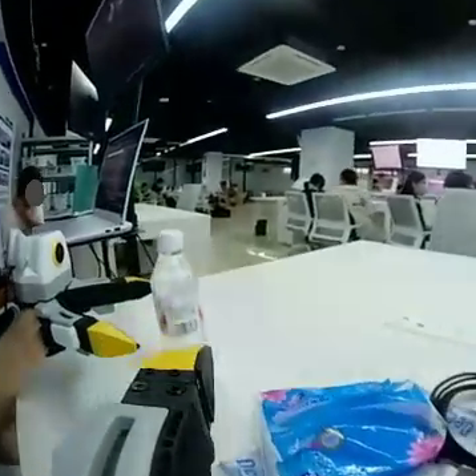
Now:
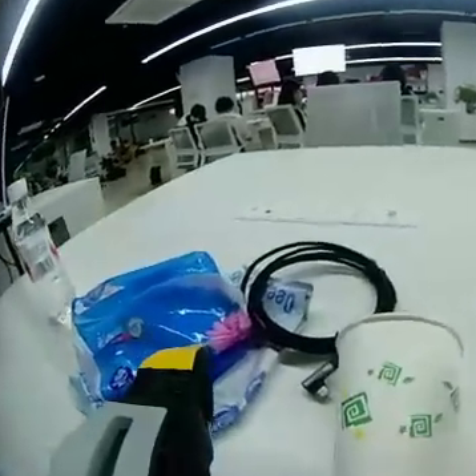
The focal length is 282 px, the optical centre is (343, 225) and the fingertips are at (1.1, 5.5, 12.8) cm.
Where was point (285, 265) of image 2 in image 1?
[459, 392]
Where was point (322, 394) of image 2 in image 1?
out of view
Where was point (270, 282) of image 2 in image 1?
[450, 407]
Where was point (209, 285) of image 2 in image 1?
[413, 412]
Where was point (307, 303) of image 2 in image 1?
out of view
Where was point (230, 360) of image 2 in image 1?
[414, 473]
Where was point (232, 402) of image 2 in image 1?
out of view
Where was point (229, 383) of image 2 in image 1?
out of view
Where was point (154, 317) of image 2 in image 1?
[352, 431]
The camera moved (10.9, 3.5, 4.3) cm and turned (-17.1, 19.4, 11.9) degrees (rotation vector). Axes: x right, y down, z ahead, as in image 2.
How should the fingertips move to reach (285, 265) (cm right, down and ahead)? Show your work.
In image 1: (459, 392)
Lens distortion: too large to triangulate
Depth ≈ 26.9 cm
Right of the camera ≈ -5.7 cm
Down from the camera ≈ 3.9 cm
Offset = (right, down, depth) - fingertips = (-5.7, 3.9, 26.9) - (1.1, 5.5, 12.8) = (-6.8, -1.6, 14.1) cm
Between the fingers? no
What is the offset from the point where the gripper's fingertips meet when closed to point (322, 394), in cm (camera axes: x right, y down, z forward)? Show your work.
In image 1: out of view, so can't triangulate
Depth ≈ 16.1 cm
Right of the camera ≈ -1.4 cm
Down from the camera ≈ 11.1 cm
Offset = (right, down, depth) - fingertips = (-1.4, 11.1, 16.1) - (1.1, 5.5, 12.8) = (-2.5, 5.6, 3.3) cm
Between the fingers? no
